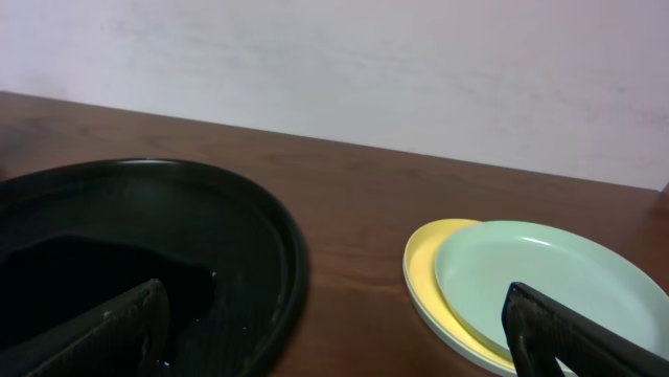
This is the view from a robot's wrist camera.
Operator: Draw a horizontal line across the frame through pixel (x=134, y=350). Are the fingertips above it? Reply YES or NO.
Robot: YES
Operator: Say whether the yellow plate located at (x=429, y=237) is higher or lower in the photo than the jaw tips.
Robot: higher
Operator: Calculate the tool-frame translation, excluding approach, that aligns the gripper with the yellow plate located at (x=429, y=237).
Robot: 10.4 centimeters to the right, 13.1 centimeters down
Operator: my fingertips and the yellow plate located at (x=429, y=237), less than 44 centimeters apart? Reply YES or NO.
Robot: YES
